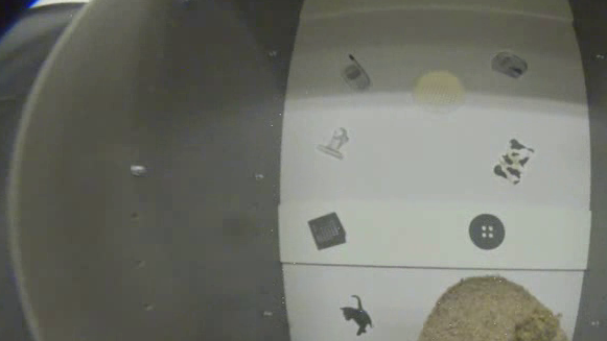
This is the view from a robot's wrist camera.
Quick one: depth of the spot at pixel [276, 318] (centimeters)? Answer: about 35.6 cm
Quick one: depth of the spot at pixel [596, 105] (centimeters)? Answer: about 27.4 cm
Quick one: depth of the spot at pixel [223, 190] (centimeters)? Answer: about 30.6 cm
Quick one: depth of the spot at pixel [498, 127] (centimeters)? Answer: about 33.0 cm
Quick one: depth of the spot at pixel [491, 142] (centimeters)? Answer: about 33.0 cm
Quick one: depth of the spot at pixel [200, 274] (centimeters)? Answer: about 25.8 cm
